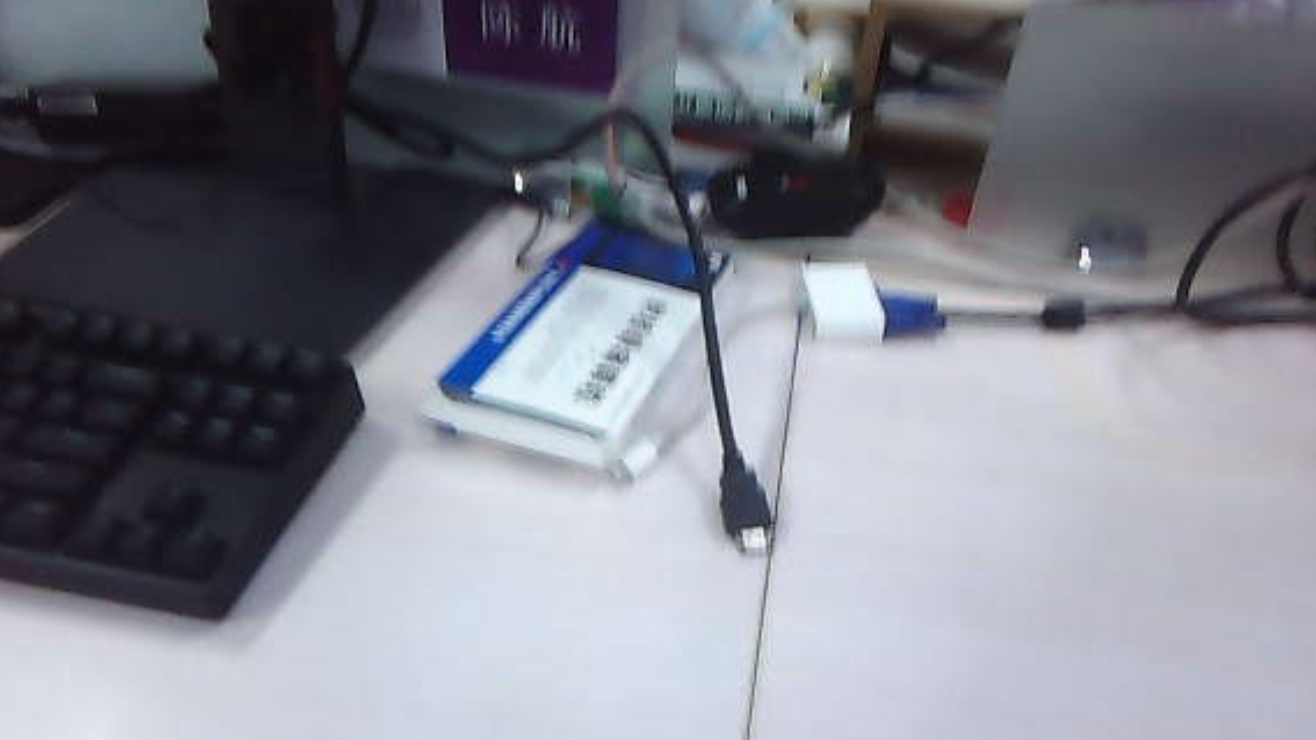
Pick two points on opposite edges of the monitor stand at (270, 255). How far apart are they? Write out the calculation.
True size ≈ 23.8 cm
Edge pixels: (16, 244), (434, 263)
Size in pixels = √((434 - 16)² + (263 - 244)²) = 418 px
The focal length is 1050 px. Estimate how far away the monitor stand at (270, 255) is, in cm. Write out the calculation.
Distance = focal length · true size / size in pixels = 1050 · 23.8 / 418 = 59.8 cm
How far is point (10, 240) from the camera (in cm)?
62.8
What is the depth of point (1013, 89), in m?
0.630
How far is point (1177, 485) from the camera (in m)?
0.505
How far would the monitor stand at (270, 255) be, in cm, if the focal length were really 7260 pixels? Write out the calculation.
Distance = focal length · true size / size in pixels = 7260 · 23.8 / 418 = 413.4 cm
